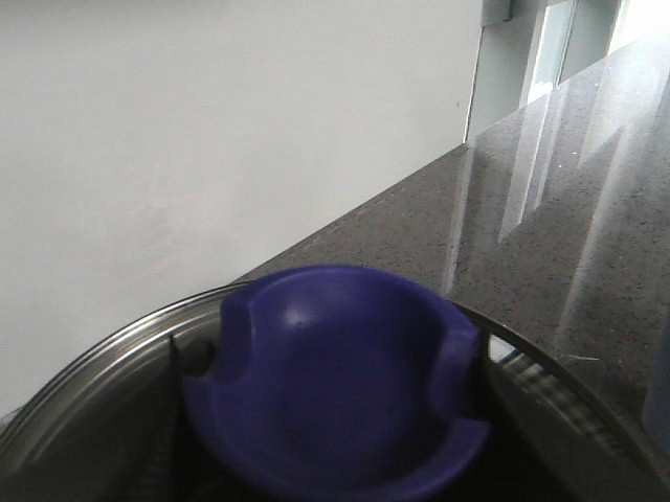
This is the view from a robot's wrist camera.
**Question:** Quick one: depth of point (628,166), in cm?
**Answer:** Approx. 70.9 cm.

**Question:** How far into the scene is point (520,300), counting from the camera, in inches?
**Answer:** Approx. 18.1 in.

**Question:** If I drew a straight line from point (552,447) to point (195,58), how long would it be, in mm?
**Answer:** Approx. 339 mm.

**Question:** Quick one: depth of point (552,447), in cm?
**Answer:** Approx. 8.5 cm.

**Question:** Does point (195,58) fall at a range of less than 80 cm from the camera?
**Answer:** Yes.

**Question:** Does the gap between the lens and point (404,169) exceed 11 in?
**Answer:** Yes.

